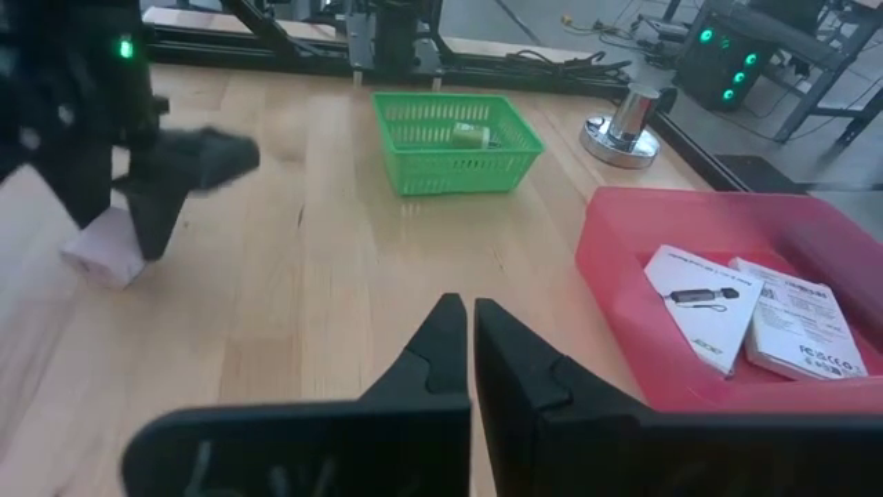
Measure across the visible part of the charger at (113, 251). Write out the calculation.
Actual size ≈ 4.4 cm
Opposite edges: (90, 225), (135, 276)
Size in pixels = √((135 − 90)² + (276 − 225)²) = 68 px
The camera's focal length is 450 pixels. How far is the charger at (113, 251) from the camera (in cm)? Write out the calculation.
Distance = focal length × actual size ÷ size in pixels = 450 × 4.4 ÷ 68 = 29.1 cm
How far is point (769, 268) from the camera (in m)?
0.42
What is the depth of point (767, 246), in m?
0.46
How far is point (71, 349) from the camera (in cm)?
26.6
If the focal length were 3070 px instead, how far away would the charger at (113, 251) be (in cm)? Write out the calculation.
Distance = focal length × actual size ÷ size in pixels = 3070 × 4.4 ÷ 68 = 198.6 cm
